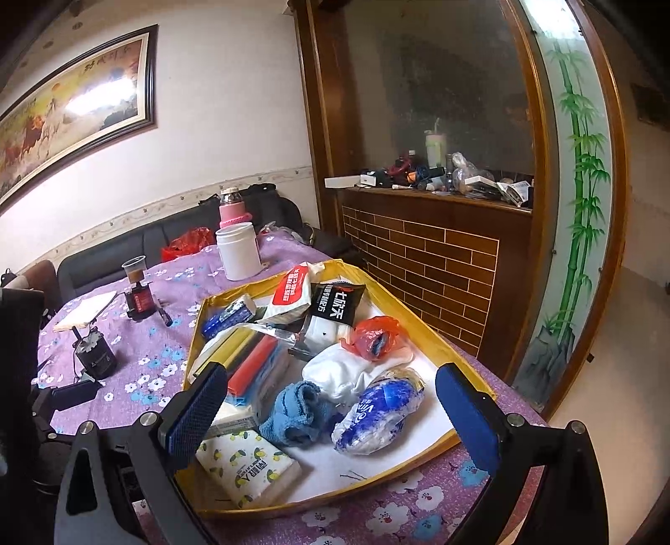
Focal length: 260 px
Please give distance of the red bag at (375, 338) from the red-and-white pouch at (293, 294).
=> 0.126 m.
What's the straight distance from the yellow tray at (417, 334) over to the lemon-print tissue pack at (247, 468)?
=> 0.196 m.
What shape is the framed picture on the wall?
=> Rectangular
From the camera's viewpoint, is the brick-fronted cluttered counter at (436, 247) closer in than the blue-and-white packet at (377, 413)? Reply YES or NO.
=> NO.
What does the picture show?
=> Two dark gripper arms reach toward a tray of assorted household items on a table with a purple floral cloth in a living area.
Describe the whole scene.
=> A yellow-rimmed tray full of packets, cloths and wrapped items sits on a table with a purple floral tablecloth, between two dark gripper arms. Behind it are a black sofa, a framed picture on a pale wall, and a wood-framed partition with a brick-patterned section. A glass panel with painted green bamboo stands on the right.
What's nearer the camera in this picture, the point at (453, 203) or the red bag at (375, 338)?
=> The red bag at (375, 338).
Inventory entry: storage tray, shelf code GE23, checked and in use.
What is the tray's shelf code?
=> GE23
